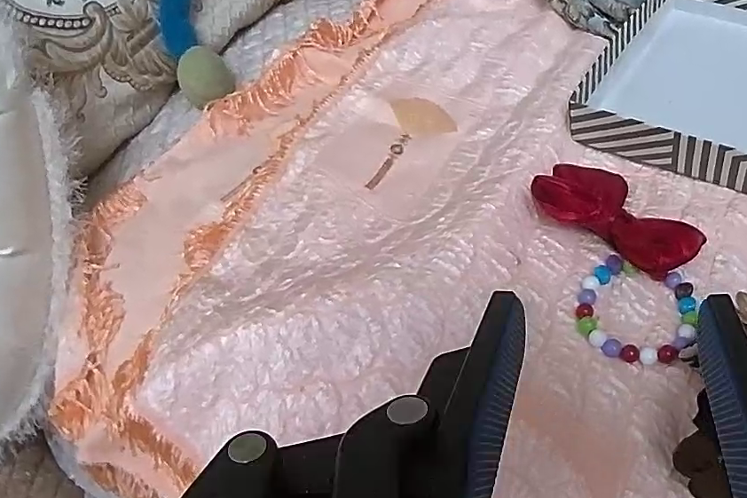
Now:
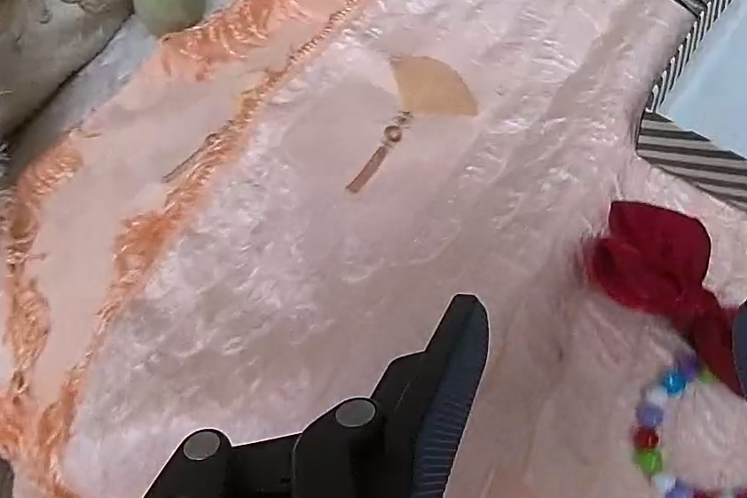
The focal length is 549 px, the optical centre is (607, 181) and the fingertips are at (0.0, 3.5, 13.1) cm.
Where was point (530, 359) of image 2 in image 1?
[496, 265]
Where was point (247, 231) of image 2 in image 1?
[292, 221]
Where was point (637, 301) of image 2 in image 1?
[569, 218]
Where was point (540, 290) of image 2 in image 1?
[502, 220]
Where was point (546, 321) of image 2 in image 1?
[507, 240]
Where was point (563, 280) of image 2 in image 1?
[518, 213]
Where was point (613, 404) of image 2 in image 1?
[559, 293]
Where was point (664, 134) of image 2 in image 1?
[587, 117]
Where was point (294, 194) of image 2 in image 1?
[327, 192]
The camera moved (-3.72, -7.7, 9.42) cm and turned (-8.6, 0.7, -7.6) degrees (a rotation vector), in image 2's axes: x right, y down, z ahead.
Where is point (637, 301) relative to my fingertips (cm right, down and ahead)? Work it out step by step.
In image 1: (569, 218)
Lens distortion: small
With the camera's turn undone = (569, 218) rotated by (8.6, -0.7, 7.6) degrees = (563, 130)
Parallax in y = 130 - 301 = -171 px
Pixels from centre = 130 - 181 = -51 px
Depth = (focal length * move down - pixels from centre * move ahead) / parallax = (549 * (-7.7) - (-51) * 9.42) / (-171) = (-4227.3 - (-480.42)) / (-171) = -3746.88 / (-171) = 21.9 cm
Right of the camera = (x - centre x) * depth / focal length = (637 - 607) * 21.9 / 549 = 1.2 cm
Down from the camera = (y - centre y) * depth / focal length = (301 - 181) * 21.9 / 549 = 4.8 cm
Offset = (right, down, depth) - fingertips = (1.2, 4.8, 21.9) - (0.0, 3.5, 13.1) = (1.2, 1.3, 8.8) cm
Between the fingers? no
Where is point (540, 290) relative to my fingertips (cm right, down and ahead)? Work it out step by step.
In image 1: (502, 220)
Lens distortion: small
With the camera's turn undone = (502, 220) rotated by (8.6, -0.7, 7.6) degrees = (496, 123)
Parallax in y = 123 - 290 = -167 px
Pixels from centre = 123 - 181 = -58 px
Depth = (focal length * move down - pixels from centre * move ahead) / parallax = (549 * (-7.7) - (-58) * 9.42) / (-167) = (-4227.3 - (-546.36)) / (-167) = -3680.94 / (-167) = 22.0 cm
Right of the camera = (x - centre x) * depth / focal length = (540 - 607) * 22.0 / 549 = -2.7 cm
Down from the camera = (y - centre y) * depth / focal length = (290 - 181) * 22.0 / 549 = 4.4 cm
Offset = (right, down, depth) - fingertips = (-2.7, 4.4, 22.0) - (0.0, 3.5, 13.1) = (-2.7, 0.9, 8.9) cm
Between the fingers? no
